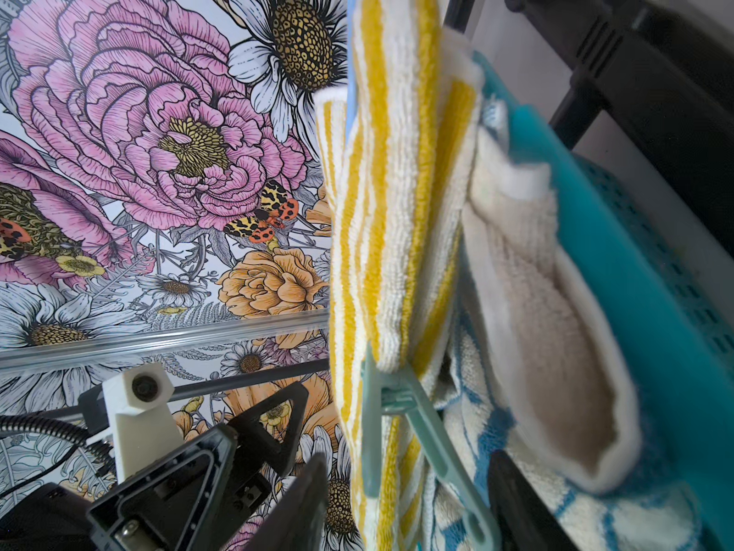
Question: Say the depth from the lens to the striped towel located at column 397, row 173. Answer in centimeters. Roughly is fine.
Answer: 8

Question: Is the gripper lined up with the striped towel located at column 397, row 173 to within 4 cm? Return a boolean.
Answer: false

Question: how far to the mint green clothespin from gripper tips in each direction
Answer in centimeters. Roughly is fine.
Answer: 1 left / 1 up / 2 forward

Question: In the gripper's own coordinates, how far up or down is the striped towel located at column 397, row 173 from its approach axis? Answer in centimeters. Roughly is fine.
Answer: 8 up

